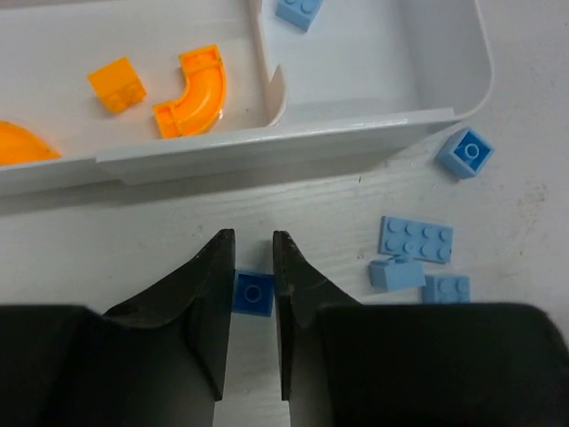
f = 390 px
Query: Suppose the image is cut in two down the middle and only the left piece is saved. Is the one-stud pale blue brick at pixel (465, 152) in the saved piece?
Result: no
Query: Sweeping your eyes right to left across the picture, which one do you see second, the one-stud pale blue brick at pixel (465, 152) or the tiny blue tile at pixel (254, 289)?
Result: the tiny blue tile
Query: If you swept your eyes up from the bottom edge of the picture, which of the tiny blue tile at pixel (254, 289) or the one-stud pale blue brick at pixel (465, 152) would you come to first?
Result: the tiny blue tile
